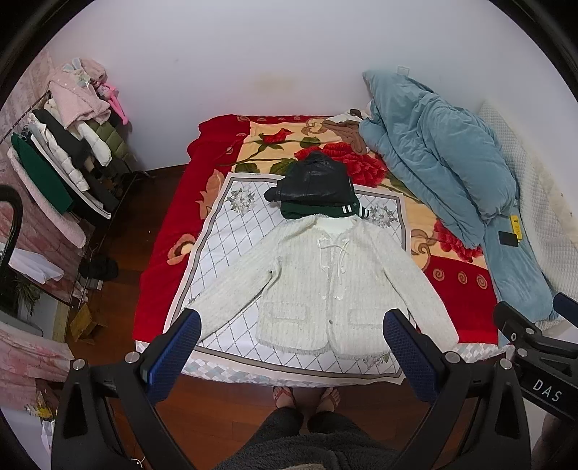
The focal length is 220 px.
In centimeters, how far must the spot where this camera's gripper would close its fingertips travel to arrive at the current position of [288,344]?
55.6

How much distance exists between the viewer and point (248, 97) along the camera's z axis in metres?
1.16

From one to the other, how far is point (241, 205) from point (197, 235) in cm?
22.2

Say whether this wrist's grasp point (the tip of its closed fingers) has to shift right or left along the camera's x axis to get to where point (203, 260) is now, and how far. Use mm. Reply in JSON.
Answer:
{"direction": "left", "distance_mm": 325}

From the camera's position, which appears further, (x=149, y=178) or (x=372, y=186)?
(x=149, y=178)

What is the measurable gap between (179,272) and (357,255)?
659mm

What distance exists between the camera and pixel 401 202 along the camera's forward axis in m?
0.89

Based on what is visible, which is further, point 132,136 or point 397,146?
point 132,136

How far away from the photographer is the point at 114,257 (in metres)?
1.26

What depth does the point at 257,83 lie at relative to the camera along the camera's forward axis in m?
1.07

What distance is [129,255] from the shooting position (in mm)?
1269

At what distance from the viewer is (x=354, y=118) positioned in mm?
1137

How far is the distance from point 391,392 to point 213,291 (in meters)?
1.02

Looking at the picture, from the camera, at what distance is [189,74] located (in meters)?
0.96

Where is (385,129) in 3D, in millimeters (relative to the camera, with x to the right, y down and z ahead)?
(501, -609, 980)

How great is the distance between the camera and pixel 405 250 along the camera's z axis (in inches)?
30.48

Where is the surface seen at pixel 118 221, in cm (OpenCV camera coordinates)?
(-142.9, -19.4, 142.3)

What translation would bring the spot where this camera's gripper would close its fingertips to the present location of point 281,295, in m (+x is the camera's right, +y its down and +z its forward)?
(-0.028, 0.131, 0.579)

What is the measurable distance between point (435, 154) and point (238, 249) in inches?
37.38

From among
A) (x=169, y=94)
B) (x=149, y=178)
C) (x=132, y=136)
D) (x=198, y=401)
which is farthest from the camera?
(x=149, y=178)

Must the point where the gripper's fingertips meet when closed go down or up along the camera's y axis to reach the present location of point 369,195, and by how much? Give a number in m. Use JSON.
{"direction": "up", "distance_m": 0.251}

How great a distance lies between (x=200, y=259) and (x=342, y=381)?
662 mm

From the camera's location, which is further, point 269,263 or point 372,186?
point 372,186

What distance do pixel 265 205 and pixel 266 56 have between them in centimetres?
91.0

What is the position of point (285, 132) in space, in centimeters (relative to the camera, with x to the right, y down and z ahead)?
(-3.2, -64.8, 116.7)

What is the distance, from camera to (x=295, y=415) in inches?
27.63

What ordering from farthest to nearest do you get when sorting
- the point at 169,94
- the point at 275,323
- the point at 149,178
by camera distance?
the point at 149,178 > the point at 169,94 > the point at 275,323
